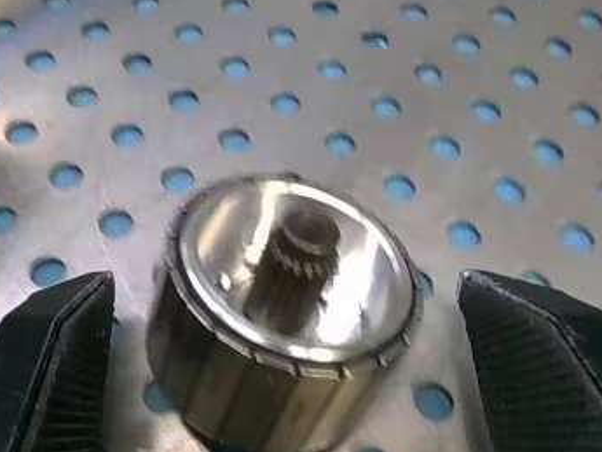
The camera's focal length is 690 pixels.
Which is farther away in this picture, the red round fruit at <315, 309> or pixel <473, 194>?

not in the image

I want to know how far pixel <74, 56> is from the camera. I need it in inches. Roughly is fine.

6 in

